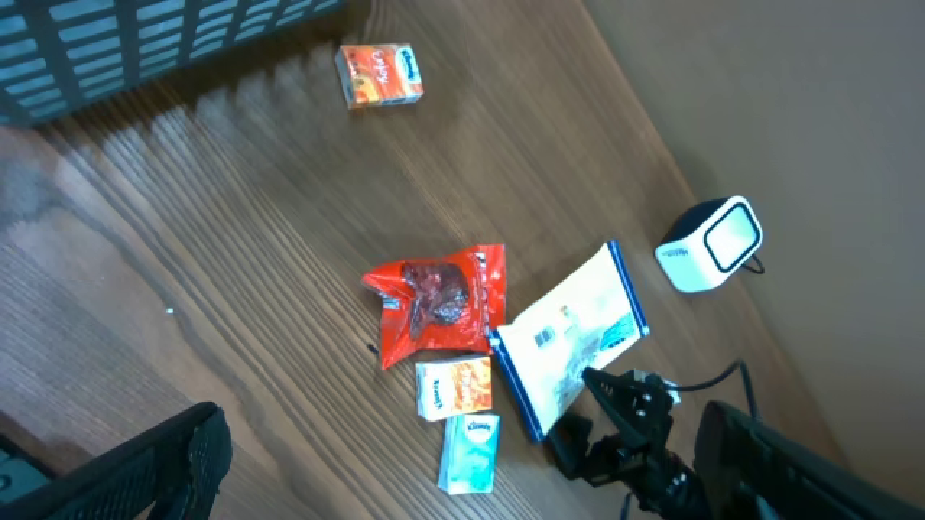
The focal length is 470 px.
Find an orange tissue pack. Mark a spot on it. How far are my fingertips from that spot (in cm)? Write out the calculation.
Where the fingertips would meet: at (458, 427), depth: about 9.5 cm
Orange tissue pack: at (377, 67), depth: about 43.6 cm
Forward = object depth - fingertip depth = 43.6 - 9.5 = 34.1 cm
Right of the fingertips: about -7.8 cm
Down from the fingertips: about -21.5 cm
Straight-line distance = sqrt(forward^2 + right^2 + down^2) = sqrt(34.1^2 + (-7.8)^2 + (-21.5)^2) = 41.1 cm
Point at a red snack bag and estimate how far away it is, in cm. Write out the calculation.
Position in the image: (444, 295)
Opposite edges: (432, 258), (445, 347)
Span in pixels = sqrt((445 - 432)^2 + (347 - 258)^2) = 90 px
Physical span: about 8.5 cm
Distance from the camera = focal length * physical span / span in pixels = 470 * 8.5 / 90 = 44.4 cm
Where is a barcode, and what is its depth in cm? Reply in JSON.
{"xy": [547, 334], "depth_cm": 53.0}
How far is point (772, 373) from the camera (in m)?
0.786
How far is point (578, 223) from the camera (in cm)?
58.8
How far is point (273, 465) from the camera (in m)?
0.383
